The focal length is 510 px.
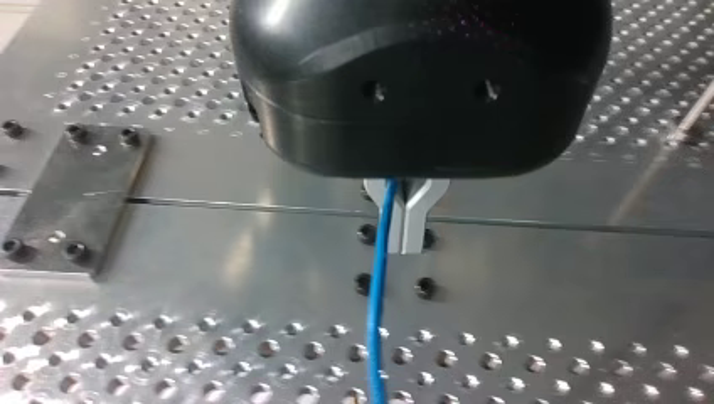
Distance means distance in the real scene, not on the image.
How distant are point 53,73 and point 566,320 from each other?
1.134 feet

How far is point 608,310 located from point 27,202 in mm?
299

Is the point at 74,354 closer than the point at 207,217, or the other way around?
the point at 74,354

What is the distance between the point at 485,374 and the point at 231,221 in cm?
14.9

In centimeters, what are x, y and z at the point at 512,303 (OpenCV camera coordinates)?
(7.3, 4.2, 25.1)

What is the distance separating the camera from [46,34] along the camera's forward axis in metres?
0.361

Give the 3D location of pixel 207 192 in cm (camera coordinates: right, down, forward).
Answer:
(-8.6, -1.4, 28.3)

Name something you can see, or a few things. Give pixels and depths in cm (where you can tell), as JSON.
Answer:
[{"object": "blue cable", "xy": [376, 310]}, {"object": "bolted metal plate", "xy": [76, 197], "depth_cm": 27.1}]

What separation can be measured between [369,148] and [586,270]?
8.53 inches

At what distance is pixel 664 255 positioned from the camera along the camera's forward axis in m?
0.272

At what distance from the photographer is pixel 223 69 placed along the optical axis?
13.66 inches

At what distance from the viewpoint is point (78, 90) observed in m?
0.328

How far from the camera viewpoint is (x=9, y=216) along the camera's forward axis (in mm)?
267

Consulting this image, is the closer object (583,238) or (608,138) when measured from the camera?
(583,238)

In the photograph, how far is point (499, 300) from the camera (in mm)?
252

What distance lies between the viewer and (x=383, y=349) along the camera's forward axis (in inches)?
9.18

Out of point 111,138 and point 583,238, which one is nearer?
point 583,238

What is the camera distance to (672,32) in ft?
1.308
